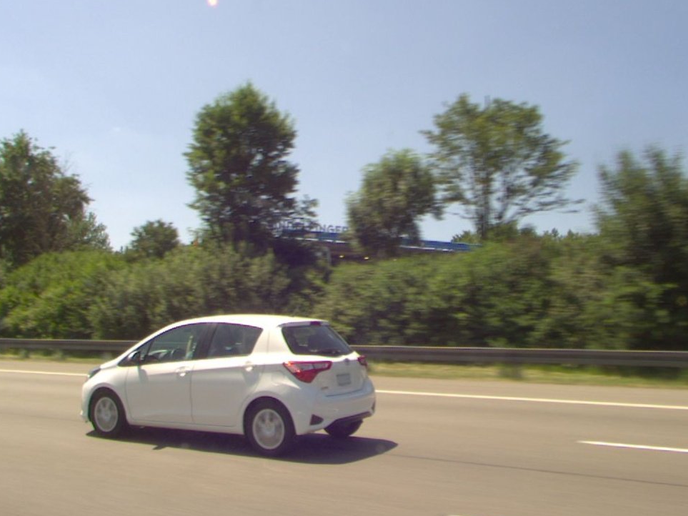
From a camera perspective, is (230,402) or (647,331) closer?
(230,402)

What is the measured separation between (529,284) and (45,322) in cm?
2313

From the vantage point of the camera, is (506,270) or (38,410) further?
(506,270)

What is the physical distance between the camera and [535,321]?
21.6 metres

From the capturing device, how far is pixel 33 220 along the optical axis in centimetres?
4200

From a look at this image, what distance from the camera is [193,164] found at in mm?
31584

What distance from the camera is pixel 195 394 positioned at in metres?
7.90

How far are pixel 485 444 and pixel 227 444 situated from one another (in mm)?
3024

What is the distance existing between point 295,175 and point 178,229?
886 centimetres

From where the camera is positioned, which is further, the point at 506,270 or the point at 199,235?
the point at 199,235

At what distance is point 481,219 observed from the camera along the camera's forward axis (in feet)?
88.2

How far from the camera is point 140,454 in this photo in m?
7.49

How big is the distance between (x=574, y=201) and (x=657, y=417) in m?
16.1

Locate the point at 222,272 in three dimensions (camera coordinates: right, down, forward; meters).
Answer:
(-4.85, 0.56, 27.91)

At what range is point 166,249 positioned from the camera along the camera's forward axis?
33.9 meters

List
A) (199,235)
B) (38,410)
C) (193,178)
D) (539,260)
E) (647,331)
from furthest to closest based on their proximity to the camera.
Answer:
1. (193,178)
2. (199,235)
3. (539,260)
4. (647,331)
5. (38,410)

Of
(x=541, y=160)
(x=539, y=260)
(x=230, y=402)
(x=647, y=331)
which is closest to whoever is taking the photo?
(x=230, y=402)

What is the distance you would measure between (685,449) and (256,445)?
485cm

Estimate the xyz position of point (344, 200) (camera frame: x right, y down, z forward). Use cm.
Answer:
(0, -228, 2961)

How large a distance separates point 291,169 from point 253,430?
25.1 m

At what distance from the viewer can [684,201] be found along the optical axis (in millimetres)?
20279

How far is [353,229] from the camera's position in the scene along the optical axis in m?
27.6

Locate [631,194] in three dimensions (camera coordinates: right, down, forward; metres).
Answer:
(8.62, -1.80, 21.51)
